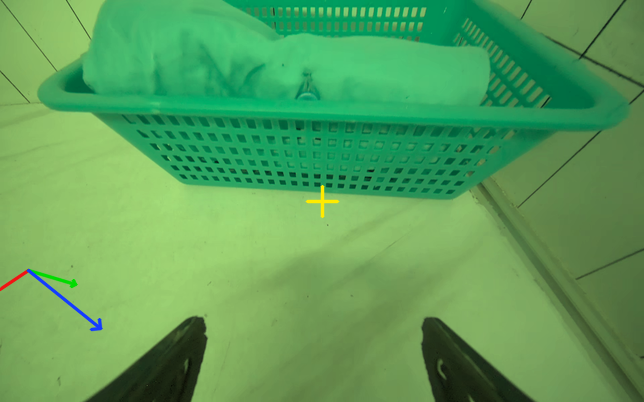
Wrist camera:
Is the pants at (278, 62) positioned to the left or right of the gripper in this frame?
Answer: left
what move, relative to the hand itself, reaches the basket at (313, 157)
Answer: left by 4 millimetres; up by 38 millimetres; forward by 108 millimetres
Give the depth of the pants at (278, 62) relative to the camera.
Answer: ~140 millimetres
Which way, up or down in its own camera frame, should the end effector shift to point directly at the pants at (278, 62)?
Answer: up
